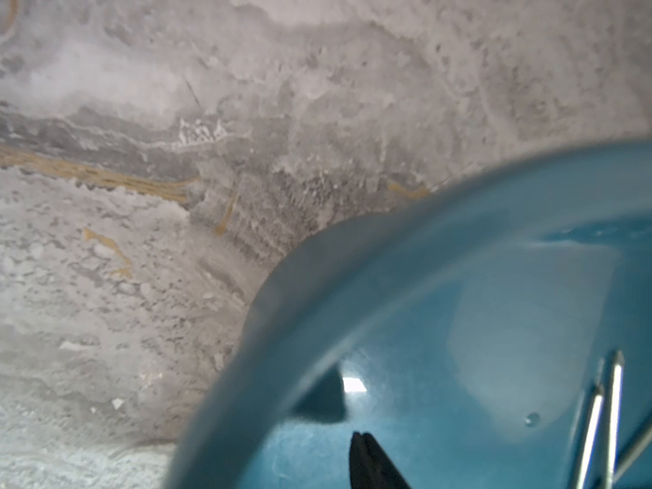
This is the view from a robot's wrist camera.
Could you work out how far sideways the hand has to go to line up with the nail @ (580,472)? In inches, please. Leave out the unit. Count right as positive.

+4.6

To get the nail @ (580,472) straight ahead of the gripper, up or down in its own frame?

down

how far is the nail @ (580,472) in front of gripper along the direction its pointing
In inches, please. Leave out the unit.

0.5

